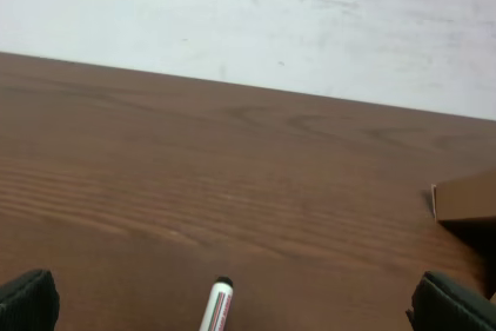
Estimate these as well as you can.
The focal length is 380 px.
1. wrist cam: the white whiteboard marker above or below the jaws' center line, how far
(Unit: cm) Use signs: + is up.
-13.3
2. fingertips to the white whiteboard marker, forward component along the approach axis only, in cm?
12.9
